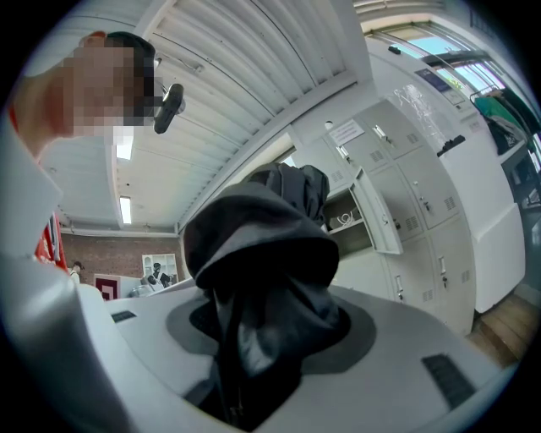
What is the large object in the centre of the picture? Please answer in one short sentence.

It is a crumpled item of black fabric, possibly a garment or a bag.

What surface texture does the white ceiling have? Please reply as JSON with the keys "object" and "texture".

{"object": "ceiling", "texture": "ridged"}

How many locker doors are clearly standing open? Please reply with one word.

One

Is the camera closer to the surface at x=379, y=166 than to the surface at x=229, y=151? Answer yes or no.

yes

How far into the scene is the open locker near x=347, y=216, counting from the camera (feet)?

2.6 feet

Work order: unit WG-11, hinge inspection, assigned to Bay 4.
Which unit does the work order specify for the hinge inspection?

Unit WG-11

